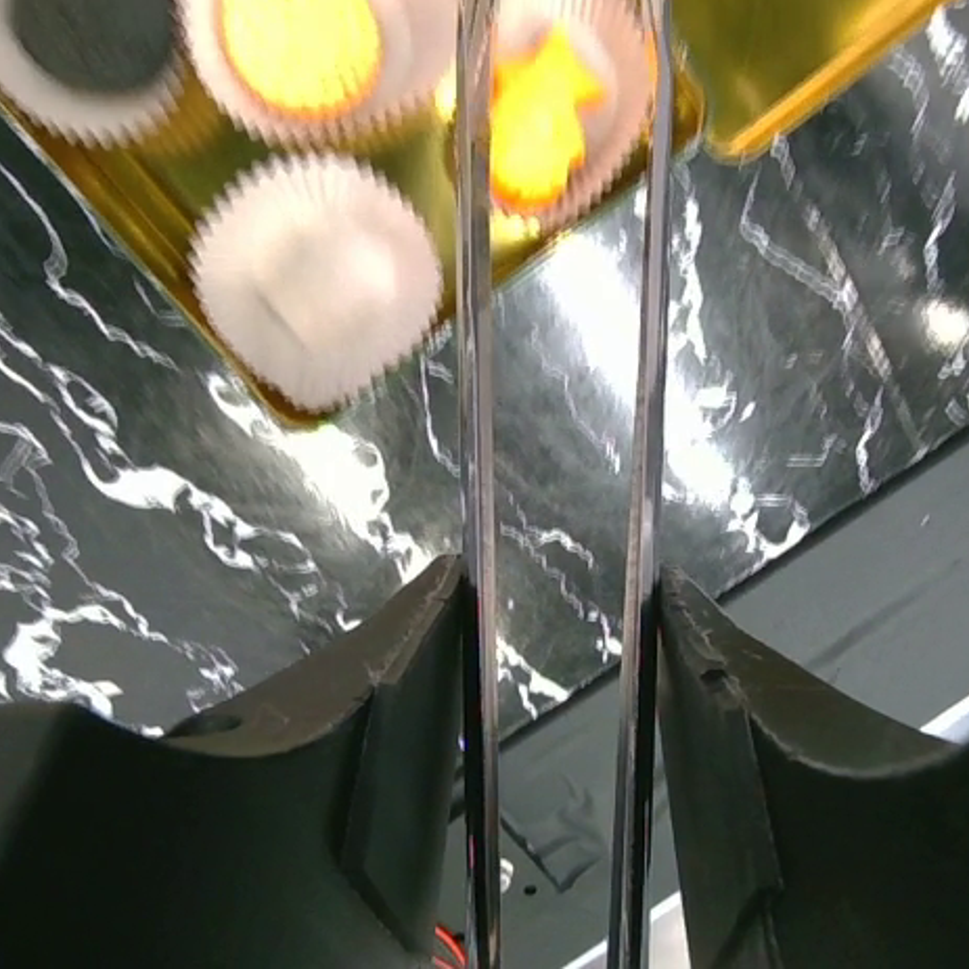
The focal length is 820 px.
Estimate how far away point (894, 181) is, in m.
0.323
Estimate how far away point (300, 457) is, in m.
0.311
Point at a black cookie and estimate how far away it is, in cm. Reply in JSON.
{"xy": [97, 26], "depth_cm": 24.4}
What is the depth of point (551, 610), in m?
0.349
